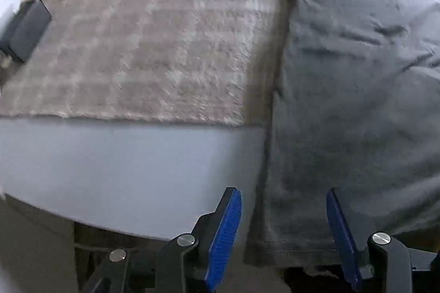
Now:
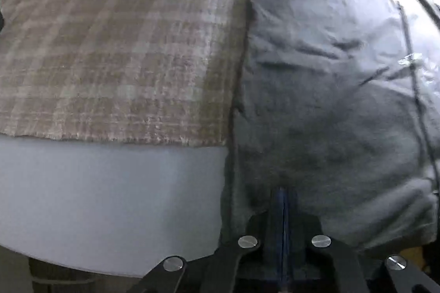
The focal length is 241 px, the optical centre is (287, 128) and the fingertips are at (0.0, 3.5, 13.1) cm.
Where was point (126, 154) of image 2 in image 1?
[173, 132]
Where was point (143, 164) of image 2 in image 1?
[188, 142]
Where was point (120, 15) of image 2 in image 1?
[165, 6]
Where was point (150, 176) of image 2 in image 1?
[195, 152]
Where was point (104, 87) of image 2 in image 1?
[153, 73]
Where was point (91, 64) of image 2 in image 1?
[140, 52]
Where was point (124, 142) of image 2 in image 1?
[172, 122]
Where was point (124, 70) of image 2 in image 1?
[171, 56]
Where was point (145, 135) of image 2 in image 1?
[192, 115]
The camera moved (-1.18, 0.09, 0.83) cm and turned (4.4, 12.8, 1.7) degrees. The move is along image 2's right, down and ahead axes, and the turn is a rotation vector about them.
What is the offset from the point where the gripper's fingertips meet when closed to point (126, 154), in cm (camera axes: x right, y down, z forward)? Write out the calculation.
In image 1: (173, 132)
Lens distortion: too large to triangulate
Estimated depth ≈ 12.8 cm
Right of the camera ≈ -10.3 cm
Down from the camera ≈ 1.7 cm
From the fingertips = (right, down, depth) - fingertips = (-10.3, 1.7, 12.8) - (0.0, 3.5, 13.1) = (-10.3, -1.8, -0.3) cm
Between the fingers? no
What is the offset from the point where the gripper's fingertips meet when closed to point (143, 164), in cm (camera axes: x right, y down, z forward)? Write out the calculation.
In image 1: (188, 142)
Lens distortion: too large to triangulate
Estimated depth ≈ 13.0 cm
Right of the camera ≈ -9.0 cm
Down from the camera ≈ 2.3 cm
From the fingertips = (right, down, depth) - fingertips = (-9.0, 2.3, 13.0) - (0.0, 3.5, 13.1) = (-9.0, -1.2, -0.1) cm
Between the fingers? no
